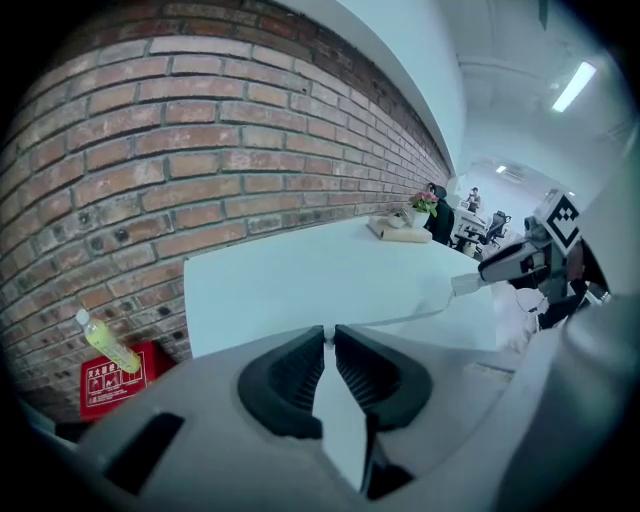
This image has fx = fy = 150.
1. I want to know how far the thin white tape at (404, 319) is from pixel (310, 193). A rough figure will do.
44 cm.
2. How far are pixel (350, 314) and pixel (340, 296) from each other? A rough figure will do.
4 cm.
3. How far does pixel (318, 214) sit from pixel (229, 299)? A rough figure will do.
41 cm.
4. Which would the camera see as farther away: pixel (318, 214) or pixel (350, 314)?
Pixel (318, 214).
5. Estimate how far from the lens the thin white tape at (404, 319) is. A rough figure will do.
23 cm.
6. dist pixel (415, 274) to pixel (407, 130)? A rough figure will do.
93 cm.
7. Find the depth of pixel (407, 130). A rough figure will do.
71 cm.
